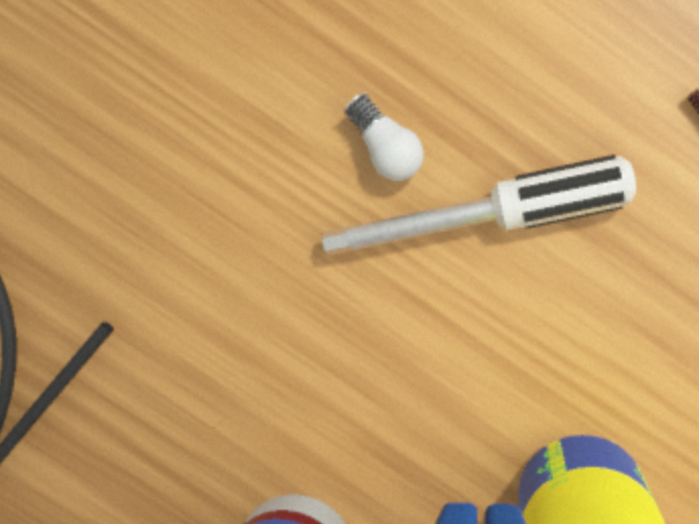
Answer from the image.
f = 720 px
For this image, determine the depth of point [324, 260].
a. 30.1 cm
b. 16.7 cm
a
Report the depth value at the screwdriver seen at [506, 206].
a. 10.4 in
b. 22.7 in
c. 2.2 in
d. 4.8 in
a
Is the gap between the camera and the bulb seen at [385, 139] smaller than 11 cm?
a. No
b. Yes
a
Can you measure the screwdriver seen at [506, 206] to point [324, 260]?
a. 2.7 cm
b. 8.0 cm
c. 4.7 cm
b
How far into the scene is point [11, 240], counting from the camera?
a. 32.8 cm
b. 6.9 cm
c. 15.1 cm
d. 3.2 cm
a
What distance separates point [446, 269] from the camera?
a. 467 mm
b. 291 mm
b
